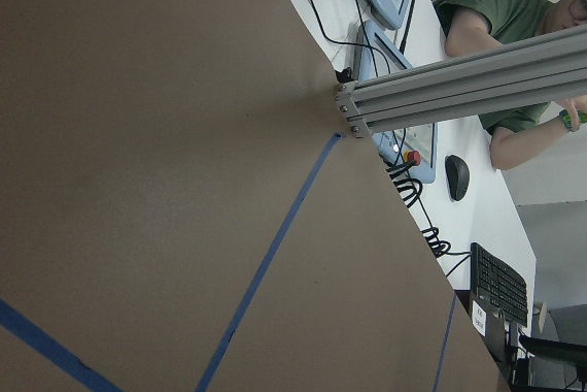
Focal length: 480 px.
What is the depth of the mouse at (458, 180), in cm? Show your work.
True size ~ 10.4 cm
Endpoints: (454, 155), (462, 198)
Apparent size = sqrt((462 - 454)**2 + (198 - 155)**2) = 44 px
Distance from the camera = focal length * true size / apparent size = 480 * 10.4 / 44 = 113.5 cm
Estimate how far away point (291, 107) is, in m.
0.513
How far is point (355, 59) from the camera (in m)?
0.830
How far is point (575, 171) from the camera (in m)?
2.319
